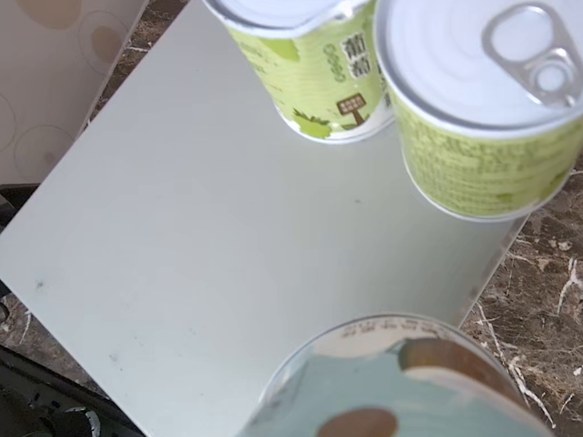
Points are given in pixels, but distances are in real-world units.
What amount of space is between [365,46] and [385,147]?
0.047 meters

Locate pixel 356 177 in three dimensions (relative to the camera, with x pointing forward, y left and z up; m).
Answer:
(0.174, -0.031, 0.017)

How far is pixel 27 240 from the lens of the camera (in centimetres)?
23.2

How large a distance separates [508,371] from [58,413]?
0.588m

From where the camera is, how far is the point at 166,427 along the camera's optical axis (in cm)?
17.0

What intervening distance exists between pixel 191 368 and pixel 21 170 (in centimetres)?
75.0

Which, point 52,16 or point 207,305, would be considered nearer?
point 207,305

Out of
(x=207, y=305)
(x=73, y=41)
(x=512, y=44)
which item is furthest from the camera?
(x=73, y=41)

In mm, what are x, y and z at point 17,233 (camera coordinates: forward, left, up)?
(237, 134, -9)

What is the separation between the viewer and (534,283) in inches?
16.59

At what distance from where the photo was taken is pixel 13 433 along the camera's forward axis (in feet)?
1.605

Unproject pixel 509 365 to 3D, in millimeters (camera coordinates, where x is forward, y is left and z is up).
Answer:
(404, -265, -168)

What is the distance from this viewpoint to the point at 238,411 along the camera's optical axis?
0.524 feet

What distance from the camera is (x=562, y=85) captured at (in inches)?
3.52

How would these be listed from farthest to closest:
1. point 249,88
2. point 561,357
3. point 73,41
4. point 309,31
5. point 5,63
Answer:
point 73,41 > point 5,63 > point 561,357 > point 249,88 > point 309,31

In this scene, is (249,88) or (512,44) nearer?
(512,44)

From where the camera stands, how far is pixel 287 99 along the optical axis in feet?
0.549

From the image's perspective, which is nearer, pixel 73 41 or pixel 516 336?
pixel 516 336

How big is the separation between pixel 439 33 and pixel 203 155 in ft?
0.432

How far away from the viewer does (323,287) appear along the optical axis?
163mm

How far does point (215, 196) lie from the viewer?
19.9 centimetres

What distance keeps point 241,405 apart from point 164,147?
12.6 cm

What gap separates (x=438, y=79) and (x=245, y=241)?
11.0 centimetres
